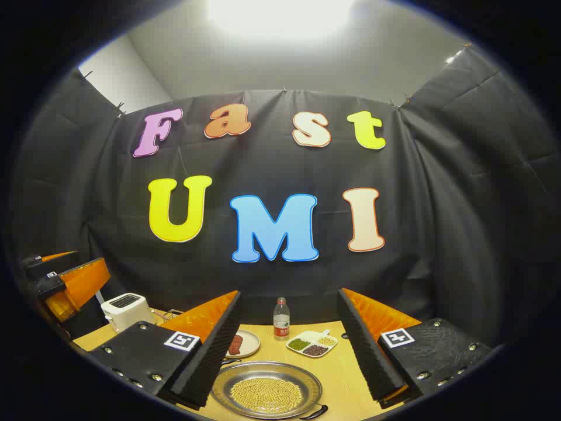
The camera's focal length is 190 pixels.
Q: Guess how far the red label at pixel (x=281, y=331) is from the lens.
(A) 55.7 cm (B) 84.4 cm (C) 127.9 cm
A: (A) 55.7 cm
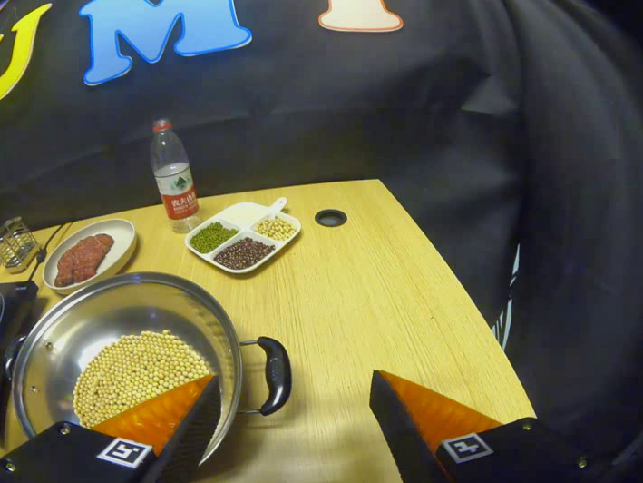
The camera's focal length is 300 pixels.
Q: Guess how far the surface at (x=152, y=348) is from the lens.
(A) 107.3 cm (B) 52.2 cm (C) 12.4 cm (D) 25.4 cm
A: (D) 25.4 cm
